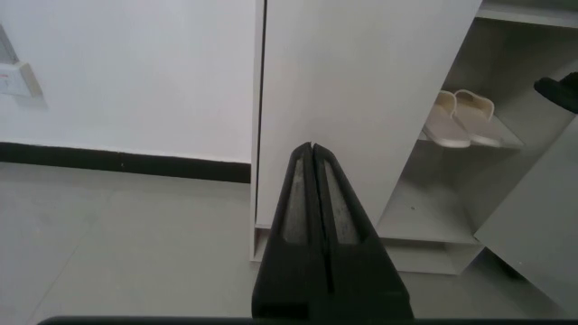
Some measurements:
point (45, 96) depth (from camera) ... 68.3 centimetres
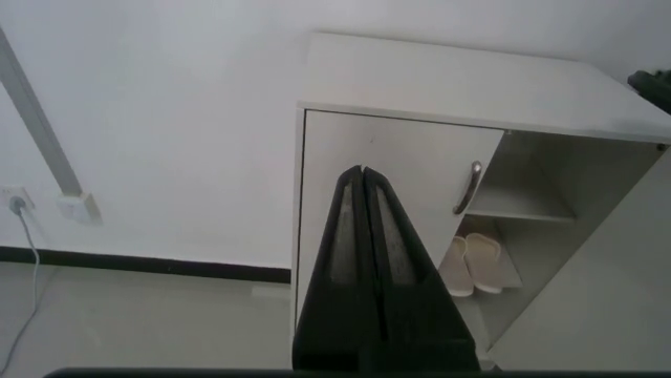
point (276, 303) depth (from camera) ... 97.7 centimetres
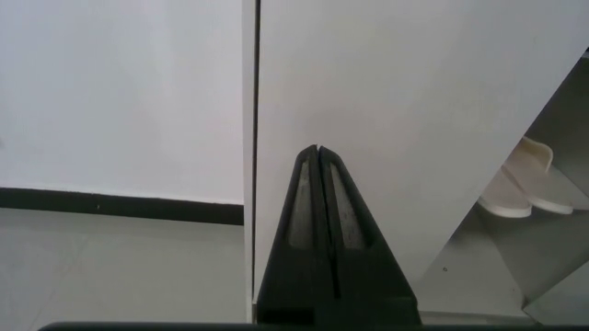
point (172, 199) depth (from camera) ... 66.8 centimetres
